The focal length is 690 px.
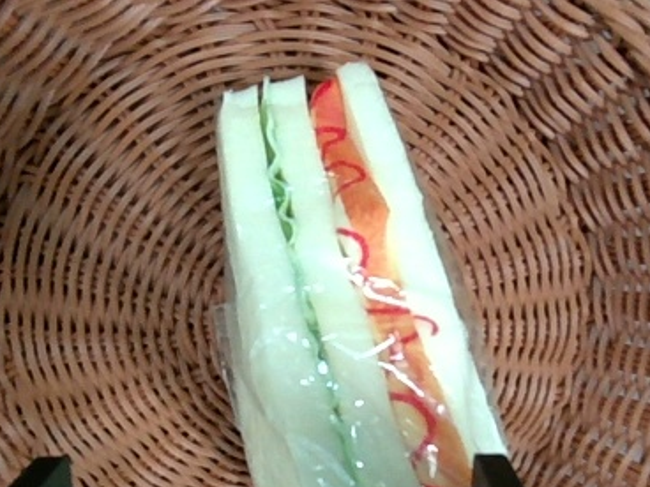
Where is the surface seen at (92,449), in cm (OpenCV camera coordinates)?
(-8.6, 7.6, 25.4)

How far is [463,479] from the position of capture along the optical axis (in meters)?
0.159

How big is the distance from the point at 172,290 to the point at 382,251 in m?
0.102

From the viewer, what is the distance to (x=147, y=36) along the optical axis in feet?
0.765

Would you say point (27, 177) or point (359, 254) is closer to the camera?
point (359, 254)

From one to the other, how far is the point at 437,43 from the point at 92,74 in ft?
0.383

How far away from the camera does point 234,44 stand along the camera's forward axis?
233 millimetres

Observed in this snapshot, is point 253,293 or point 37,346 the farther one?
point 37,346

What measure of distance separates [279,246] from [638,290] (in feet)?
0.442

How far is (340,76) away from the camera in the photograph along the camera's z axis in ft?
0.643

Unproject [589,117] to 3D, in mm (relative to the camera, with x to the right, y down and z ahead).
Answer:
(87, -41, 223)

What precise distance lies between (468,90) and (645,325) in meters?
0.102

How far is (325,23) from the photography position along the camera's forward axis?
23.2cm

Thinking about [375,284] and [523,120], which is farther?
[523,120]

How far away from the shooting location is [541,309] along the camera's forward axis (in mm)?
248

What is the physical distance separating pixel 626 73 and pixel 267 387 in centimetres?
14.0

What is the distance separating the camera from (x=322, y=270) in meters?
0.171

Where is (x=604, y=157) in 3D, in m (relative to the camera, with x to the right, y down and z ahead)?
(0.094, -0.029, 0.226)

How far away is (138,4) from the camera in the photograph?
0.221m

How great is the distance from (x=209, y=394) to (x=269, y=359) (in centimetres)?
9.6

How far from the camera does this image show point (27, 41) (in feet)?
0.689
